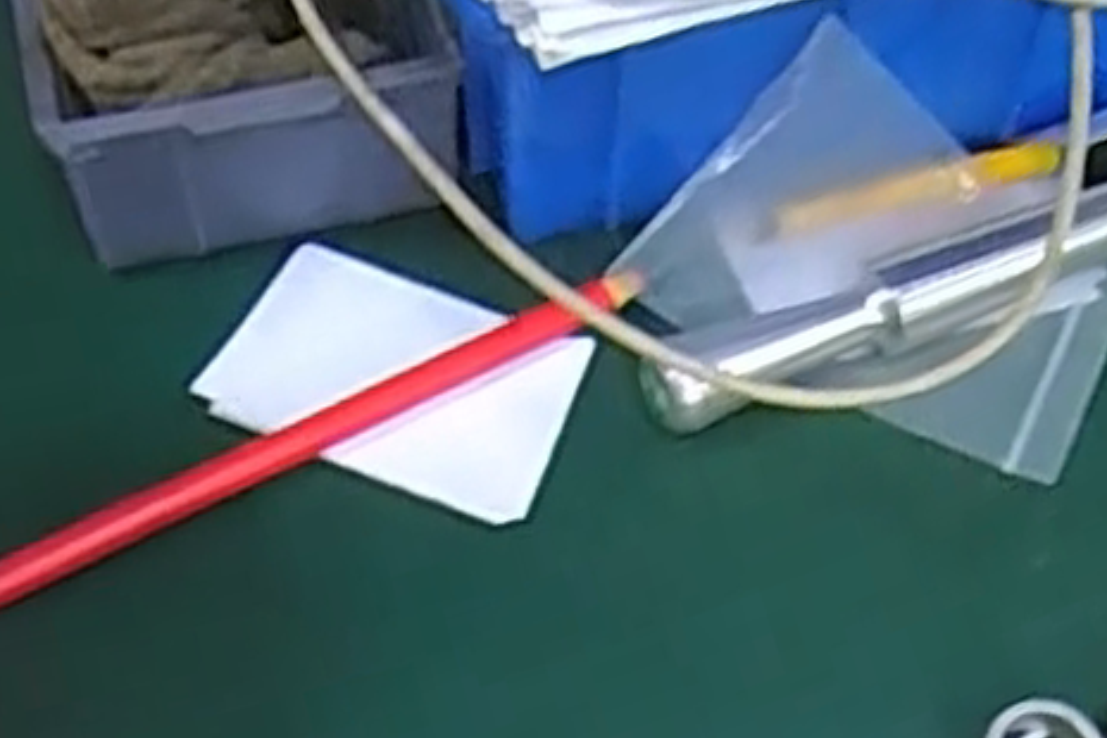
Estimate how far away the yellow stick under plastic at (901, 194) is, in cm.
42.8
